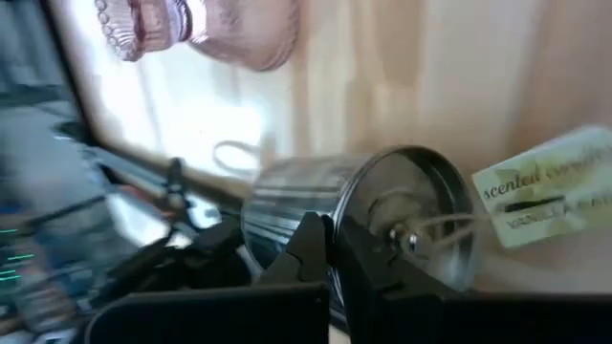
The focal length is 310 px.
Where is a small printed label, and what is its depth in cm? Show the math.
Location: (545, 190)
Edge pixels: (538, 146), (573, 232)
Size in the image = √((573 - 538)² + (232 - 146)²) = 93 px
Physical size ≈ 4.7 cm
Depth = focal length · physical size / size in the image = 310 · 4.7 / 93 = 15.7 cm
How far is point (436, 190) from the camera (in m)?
0.143
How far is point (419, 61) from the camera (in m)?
0.163
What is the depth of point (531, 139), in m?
0.147
